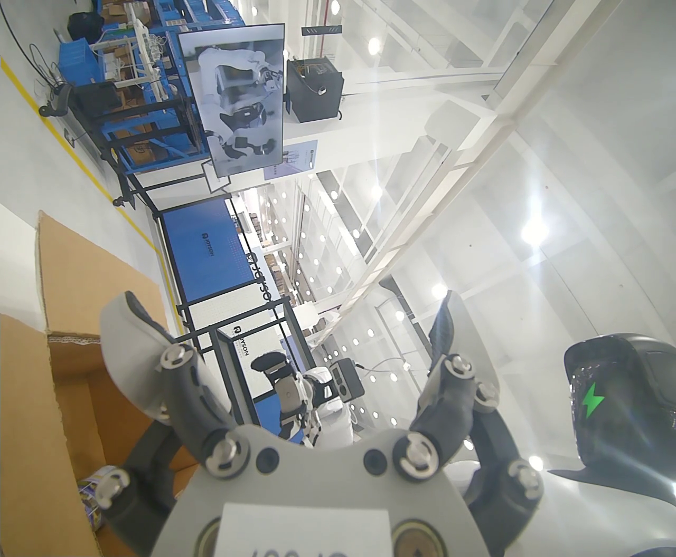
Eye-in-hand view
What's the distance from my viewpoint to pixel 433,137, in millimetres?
The distance from the camera to pixel 433,137 is 4165 millimetres.
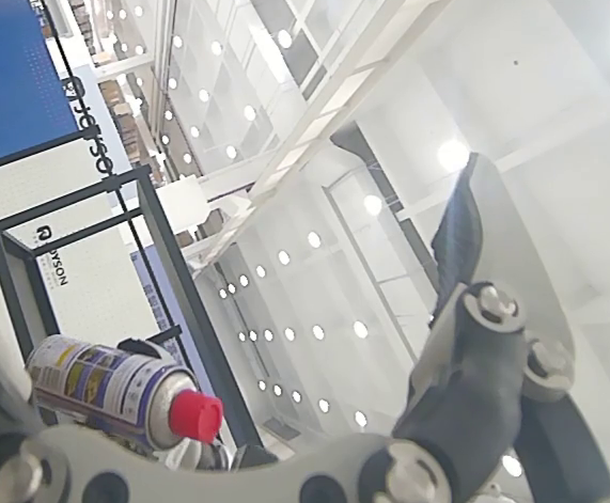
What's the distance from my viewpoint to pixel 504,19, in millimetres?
The distance from the camera to pixel 504,19 is 4850 millimetres.
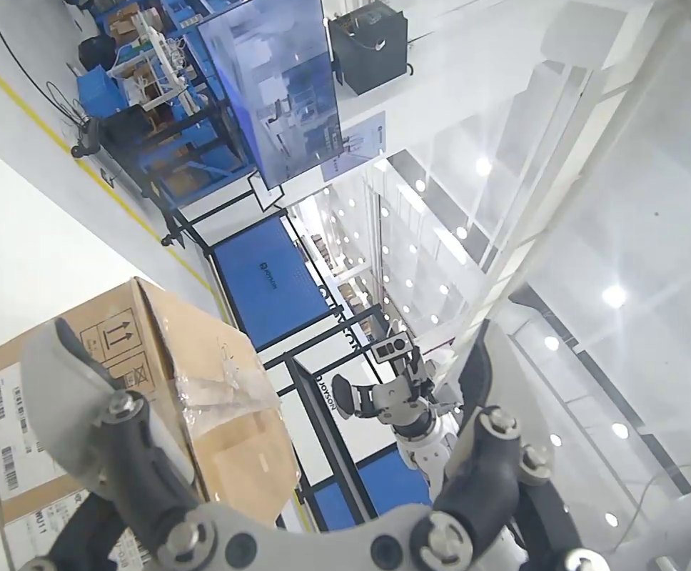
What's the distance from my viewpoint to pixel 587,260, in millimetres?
The distance from the camera to pixel 587,260 is 4852 millimetres.
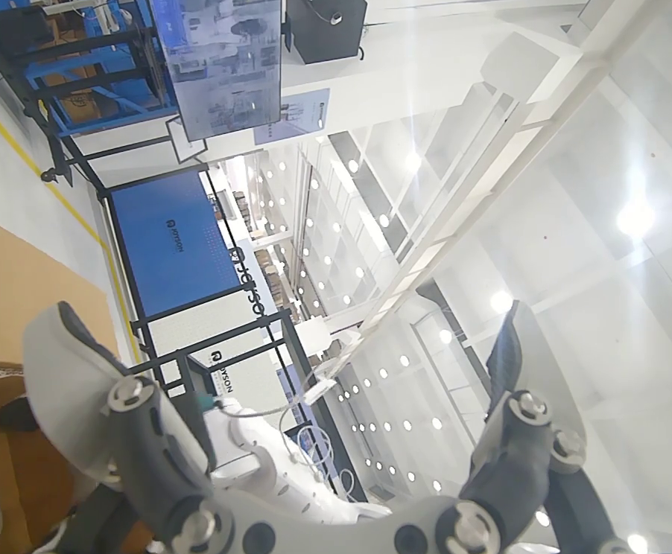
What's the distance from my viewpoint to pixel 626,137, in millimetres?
The distance from the camera to pixel 626,137 is 3974 millimetres.
